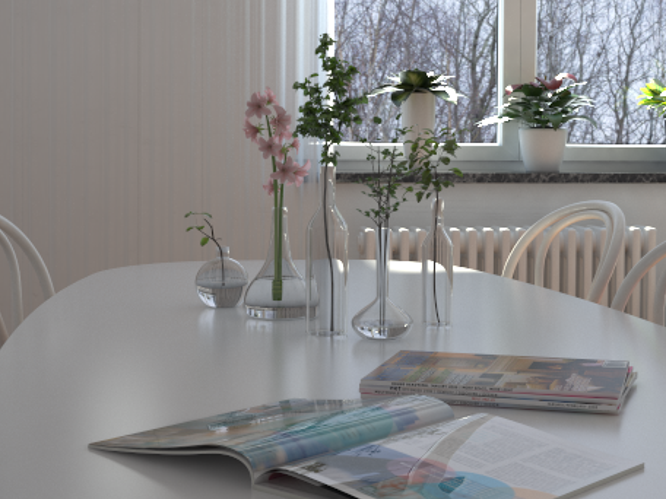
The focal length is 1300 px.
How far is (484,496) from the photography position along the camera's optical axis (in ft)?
3.24

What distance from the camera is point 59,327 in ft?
6.12

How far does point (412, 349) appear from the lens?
169 centimetres

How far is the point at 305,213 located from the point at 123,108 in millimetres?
600

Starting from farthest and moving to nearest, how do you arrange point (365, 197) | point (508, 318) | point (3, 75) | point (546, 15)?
point (546, 15)
point (365, 197)
point (3, 75)
point (508, 318)

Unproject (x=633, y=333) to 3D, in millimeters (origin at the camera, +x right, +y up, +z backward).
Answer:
(424, -118, -1825)

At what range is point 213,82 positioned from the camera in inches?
145

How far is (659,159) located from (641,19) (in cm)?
47

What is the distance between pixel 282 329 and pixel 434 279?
0.75ft

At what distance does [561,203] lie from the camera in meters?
3.95

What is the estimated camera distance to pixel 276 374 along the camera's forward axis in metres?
1.51

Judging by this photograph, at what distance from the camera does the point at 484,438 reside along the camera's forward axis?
112 cm

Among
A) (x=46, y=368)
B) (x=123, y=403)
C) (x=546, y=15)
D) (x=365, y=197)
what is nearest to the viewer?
(x=123, y=403)

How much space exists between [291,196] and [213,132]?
0.29 meters

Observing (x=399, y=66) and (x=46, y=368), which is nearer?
(x=46, y=368)

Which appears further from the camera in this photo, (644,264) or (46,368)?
(644,264)

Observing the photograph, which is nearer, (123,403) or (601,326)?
(123,403)

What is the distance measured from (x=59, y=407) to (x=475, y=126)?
2961 millimetres

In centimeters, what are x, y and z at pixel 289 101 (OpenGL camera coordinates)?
(-12, 43, -371)

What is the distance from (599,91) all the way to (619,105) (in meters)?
0.09

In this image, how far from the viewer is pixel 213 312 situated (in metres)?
2.02

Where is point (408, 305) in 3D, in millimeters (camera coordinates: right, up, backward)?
(122, -90, -2108)

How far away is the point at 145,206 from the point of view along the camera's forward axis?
371 cm
